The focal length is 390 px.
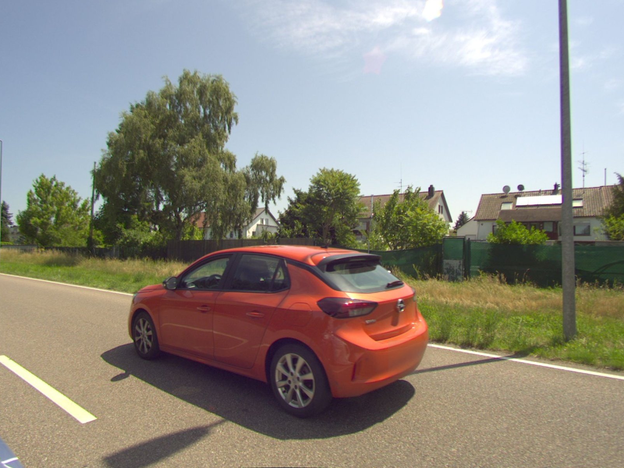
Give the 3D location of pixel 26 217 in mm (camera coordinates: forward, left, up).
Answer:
(48760, 37508, 2101)

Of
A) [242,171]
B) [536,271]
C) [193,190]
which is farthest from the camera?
[242,171]

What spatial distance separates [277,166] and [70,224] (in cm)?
3418

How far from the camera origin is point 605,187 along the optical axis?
46984 mm

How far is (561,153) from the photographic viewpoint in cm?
589

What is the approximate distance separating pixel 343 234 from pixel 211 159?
38.8 feet

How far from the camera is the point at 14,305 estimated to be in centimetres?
949

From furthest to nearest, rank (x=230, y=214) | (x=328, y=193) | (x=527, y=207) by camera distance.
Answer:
(x=527, y=207) > (x=230, y=214) > (x=328, y=193)

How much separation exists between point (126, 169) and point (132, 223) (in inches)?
545

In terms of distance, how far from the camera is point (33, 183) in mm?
50606

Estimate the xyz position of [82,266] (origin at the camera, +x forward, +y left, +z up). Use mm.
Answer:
(23848, 14566, -1998)

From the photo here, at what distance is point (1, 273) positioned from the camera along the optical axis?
20898 mm

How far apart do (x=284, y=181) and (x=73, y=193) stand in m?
36.1

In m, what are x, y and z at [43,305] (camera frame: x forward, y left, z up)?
(9.41, 6.78, -1.77)

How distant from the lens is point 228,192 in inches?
1097

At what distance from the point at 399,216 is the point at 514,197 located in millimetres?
36549

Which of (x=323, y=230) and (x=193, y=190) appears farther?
(x=193, y=190)

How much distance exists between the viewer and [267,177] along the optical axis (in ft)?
101

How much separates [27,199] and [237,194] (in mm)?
40632

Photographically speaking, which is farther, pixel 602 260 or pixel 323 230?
pixel 323 230

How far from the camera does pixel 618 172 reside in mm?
28148

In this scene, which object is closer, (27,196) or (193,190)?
(193,190)

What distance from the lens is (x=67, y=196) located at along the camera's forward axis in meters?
49.2
